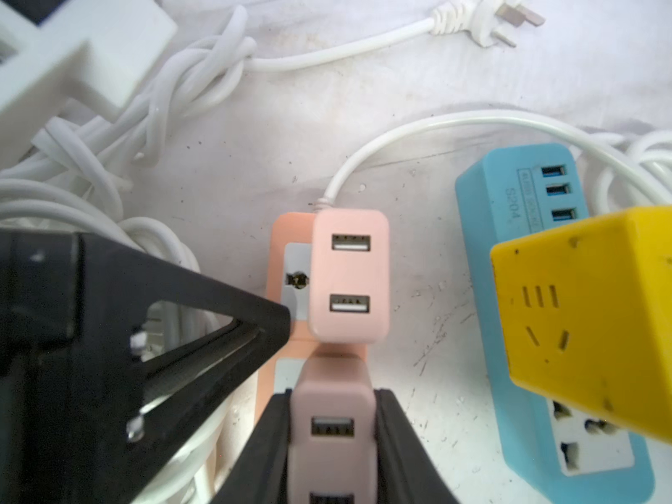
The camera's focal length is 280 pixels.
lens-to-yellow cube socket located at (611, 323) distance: 8.6 centimeters
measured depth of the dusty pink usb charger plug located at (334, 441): 8.0 centimeters
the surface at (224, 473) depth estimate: 14.7 centimeters
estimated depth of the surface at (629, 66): 20.0 centimeters
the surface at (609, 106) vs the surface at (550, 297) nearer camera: the surface at (550, 297)
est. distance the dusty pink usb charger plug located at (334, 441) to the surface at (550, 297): 8.9 centimeters
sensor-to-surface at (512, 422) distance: 14.7 centimeters
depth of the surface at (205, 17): 18.8 centimeters
